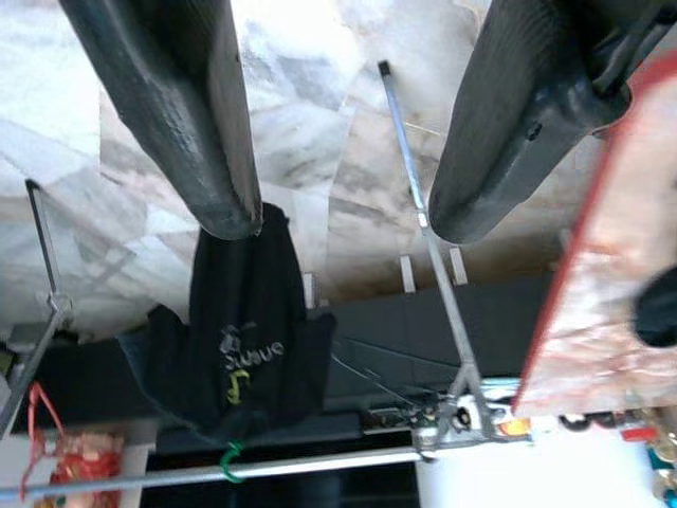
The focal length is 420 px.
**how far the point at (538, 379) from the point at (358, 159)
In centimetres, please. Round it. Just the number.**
76

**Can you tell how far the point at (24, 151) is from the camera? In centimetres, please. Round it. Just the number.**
110

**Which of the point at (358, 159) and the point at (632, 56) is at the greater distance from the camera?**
point at (358, 159)

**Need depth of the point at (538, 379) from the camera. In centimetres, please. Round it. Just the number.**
63

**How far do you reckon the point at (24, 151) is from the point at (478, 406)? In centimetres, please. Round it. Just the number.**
125

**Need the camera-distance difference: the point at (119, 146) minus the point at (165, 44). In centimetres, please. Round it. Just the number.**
104

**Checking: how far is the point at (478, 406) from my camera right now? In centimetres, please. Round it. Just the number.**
65

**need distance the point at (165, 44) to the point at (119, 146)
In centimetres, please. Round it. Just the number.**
121

